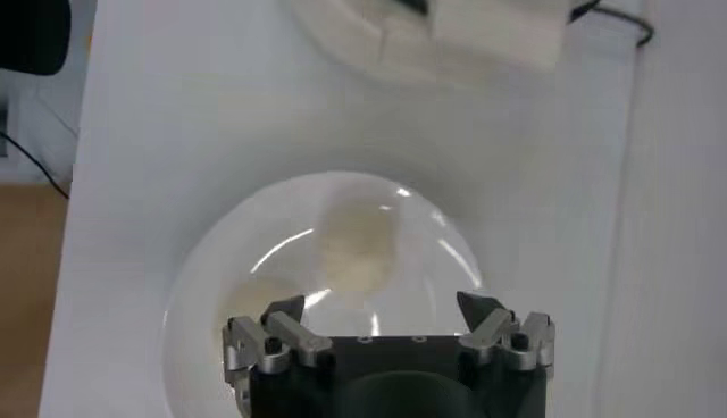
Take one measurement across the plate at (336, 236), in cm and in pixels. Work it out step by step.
Actual size ≈ 28.3 cm
Edges: (163, 335), (452, 226)
Apparent size = √((452 - 163)² + (335 - 226)²) = 309 px
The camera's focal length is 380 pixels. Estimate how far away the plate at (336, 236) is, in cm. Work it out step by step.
Depth = focal length · actual size / apparent size = 380 · 28.3 / 309 = 34.8 cm
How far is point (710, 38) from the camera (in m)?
0.418
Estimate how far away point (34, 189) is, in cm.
94.8
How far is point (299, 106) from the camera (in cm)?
36.0
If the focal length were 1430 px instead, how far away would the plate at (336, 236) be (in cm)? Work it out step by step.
Depth = focal length · actual size / apparent size = 1430 · 28.3 / 309 = 131.0 cm
